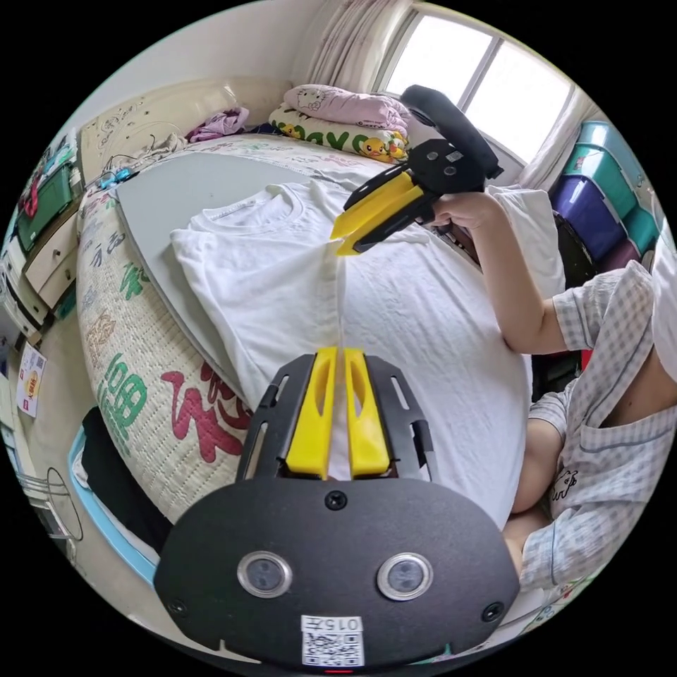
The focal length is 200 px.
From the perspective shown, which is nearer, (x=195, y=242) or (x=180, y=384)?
(x=180, y=384)

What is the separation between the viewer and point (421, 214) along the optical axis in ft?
0.455

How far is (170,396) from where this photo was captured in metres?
0.146

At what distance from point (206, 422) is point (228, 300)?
0.130m

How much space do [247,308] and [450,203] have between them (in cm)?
23.6

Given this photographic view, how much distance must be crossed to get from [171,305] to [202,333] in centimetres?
7.3

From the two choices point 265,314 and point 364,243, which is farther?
point 265,314

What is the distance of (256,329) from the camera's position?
0.191 meters

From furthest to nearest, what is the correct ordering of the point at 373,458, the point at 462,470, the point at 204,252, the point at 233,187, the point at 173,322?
the point at 233,187 > the point at 204,252 > the point at 173,322 > the point at 462,470 > the point at 373,458

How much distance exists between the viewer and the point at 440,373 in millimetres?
206

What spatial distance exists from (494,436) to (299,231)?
401 mm

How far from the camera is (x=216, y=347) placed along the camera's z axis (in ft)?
0.562

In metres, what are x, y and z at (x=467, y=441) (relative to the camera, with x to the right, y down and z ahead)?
(0.132, 0.103, 0.169)

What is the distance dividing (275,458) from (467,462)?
7.73 inches

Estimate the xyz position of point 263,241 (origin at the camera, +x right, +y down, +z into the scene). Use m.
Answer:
(-0.116, -0.150, 0.256)

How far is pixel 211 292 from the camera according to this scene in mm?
198

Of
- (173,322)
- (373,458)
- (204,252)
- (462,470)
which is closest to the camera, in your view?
(373,458)

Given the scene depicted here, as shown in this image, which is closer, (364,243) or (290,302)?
(364,243)

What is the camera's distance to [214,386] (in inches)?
6.41

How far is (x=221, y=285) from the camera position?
0.672 feet

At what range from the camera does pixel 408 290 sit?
26.8 centimetres

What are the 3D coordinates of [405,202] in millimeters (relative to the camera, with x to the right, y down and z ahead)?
(53, -116, 135)

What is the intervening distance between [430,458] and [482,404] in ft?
0.661
